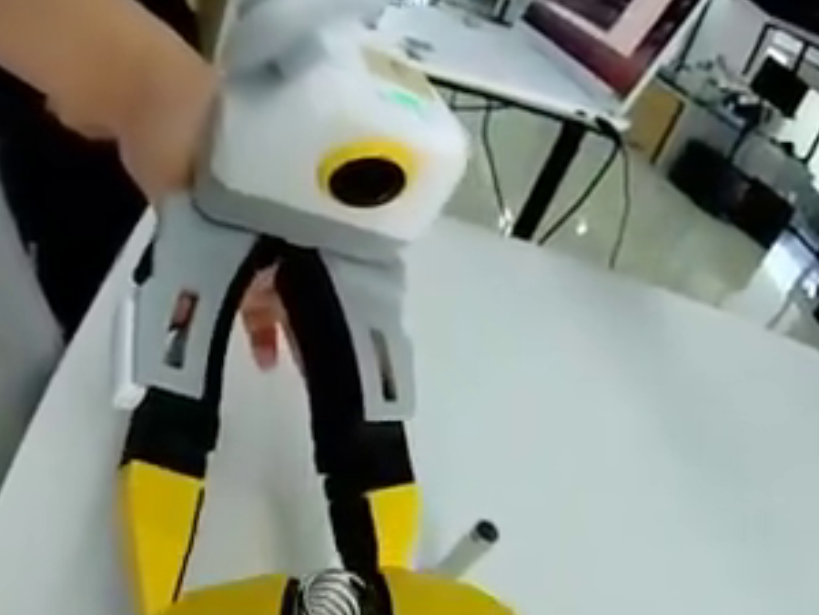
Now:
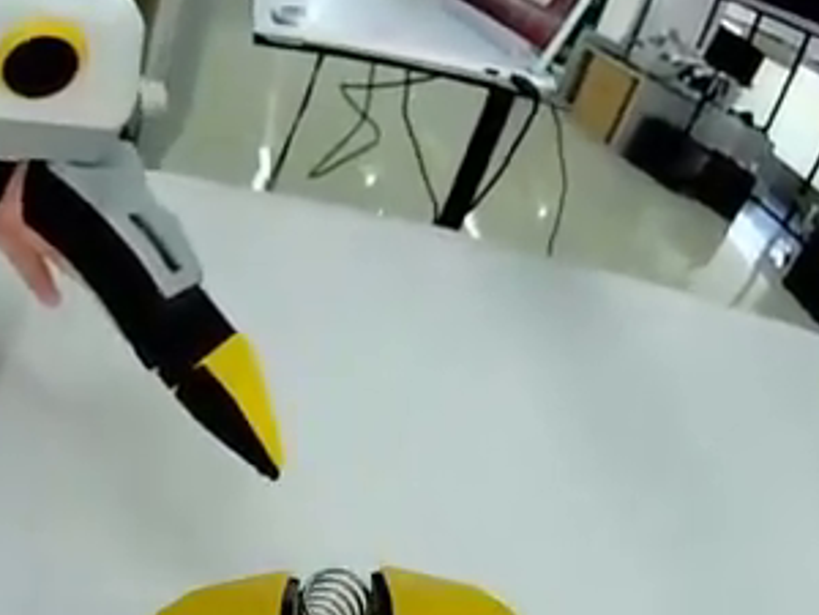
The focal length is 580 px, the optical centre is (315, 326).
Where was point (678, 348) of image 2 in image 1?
[718, 362]
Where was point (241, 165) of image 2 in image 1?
hidden
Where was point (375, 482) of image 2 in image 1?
[498, 446]
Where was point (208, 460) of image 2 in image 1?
hidden
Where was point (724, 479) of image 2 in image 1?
[753, 472]
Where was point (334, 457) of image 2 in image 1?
[467, 426]
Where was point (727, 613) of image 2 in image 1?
[754, 575]
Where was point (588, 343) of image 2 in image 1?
[647, 352]
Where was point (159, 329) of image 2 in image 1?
moved
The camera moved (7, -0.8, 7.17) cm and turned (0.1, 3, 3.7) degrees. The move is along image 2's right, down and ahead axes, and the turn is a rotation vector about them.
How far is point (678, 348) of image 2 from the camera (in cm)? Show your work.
In image 1: (718, 362)
Lens distortion: too large to triangulate
Estimated depth ≈ 46.2 cm
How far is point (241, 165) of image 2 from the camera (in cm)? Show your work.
In image 1: hidden, so can't triangulate
Estimated depth ≈ 212.9 cm
